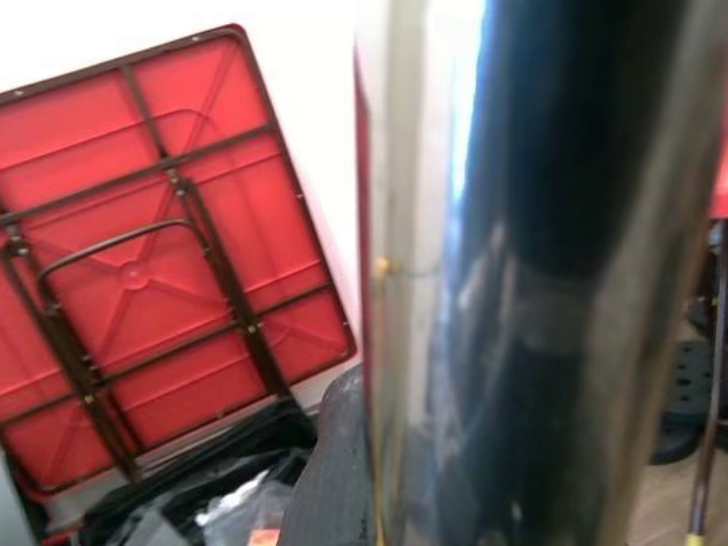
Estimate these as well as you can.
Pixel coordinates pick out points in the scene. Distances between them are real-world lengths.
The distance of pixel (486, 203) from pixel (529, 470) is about 3.7 centimetres.
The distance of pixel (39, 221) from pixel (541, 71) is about 124.6 centimetres.
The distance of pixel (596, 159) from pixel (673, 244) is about 1.7 centimetres.
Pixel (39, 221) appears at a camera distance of 111.0 centimetres.
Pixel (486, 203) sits 7.3 centimetres from the camera.
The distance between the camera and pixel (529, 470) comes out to 7.5 centimetres.
